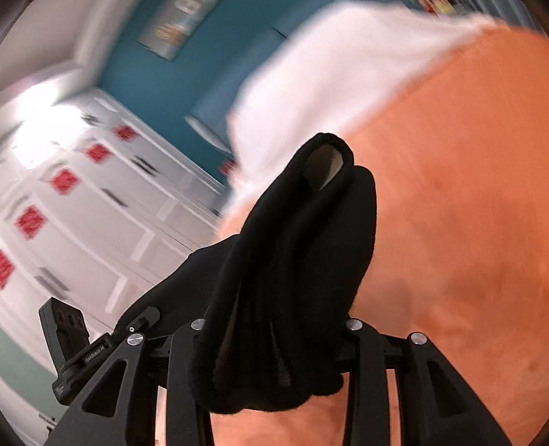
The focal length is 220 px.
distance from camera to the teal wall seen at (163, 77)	139.8 centimetres
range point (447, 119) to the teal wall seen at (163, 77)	197.4 centimetres
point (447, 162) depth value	25.2 centimetres
